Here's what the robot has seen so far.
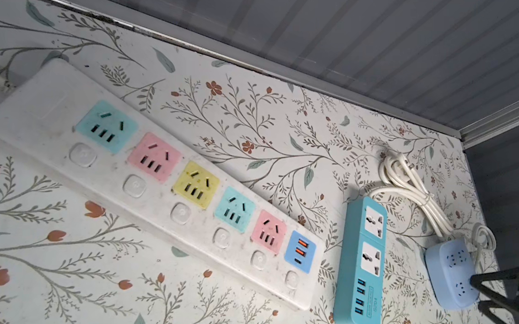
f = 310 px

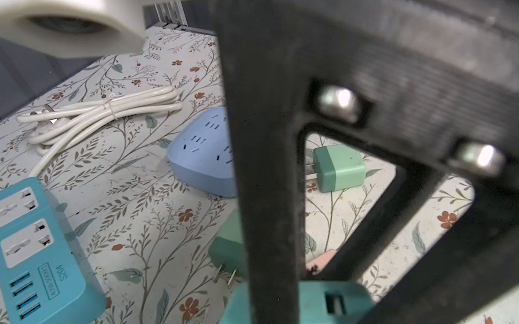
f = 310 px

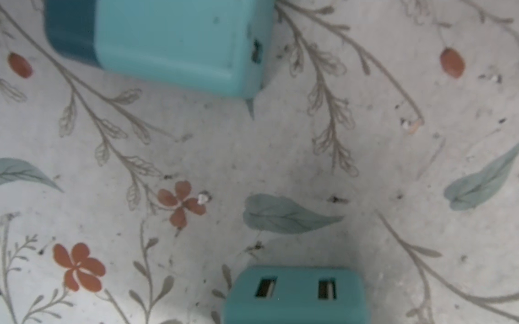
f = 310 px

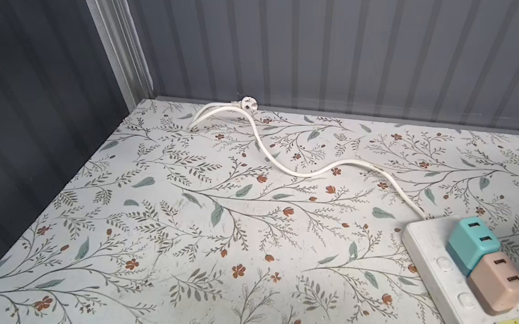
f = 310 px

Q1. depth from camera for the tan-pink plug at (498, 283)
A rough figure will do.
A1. Estimated at 25 cm.

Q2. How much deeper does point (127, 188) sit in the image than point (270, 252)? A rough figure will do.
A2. 10 cm, approximately.

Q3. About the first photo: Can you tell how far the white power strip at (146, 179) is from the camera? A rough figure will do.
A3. Approximately 28 cm.

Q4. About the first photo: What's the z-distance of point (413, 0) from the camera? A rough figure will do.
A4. Roughly 40 cm from the viewpoint.

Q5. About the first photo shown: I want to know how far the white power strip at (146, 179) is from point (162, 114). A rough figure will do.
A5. 9 cm or so.

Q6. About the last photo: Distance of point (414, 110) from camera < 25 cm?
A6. no

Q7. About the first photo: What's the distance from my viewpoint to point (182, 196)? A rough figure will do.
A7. Maybe 29 cm.

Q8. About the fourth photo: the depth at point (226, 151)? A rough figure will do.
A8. Approximately 53 cm.

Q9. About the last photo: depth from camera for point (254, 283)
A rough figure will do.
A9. Roughly 35 cm from the viewpoint.

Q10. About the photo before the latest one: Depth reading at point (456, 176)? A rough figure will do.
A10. About 9 cm.

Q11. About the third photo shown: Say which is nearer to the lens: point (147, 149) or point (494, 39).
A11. Point (494, 39), by the look of it.

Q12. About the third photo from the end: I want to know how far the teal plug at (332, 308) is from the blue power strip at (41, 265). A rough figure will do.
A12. Straight line: 27 cm.

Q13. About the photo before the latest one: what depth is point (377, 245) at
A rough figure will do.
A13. Somewhere near 9 cm.

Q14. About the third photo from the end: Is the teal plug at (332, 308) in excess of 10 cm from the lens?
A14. no

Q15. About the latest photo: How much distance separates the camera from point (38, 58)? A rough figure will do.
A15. I'd say 50 cm.

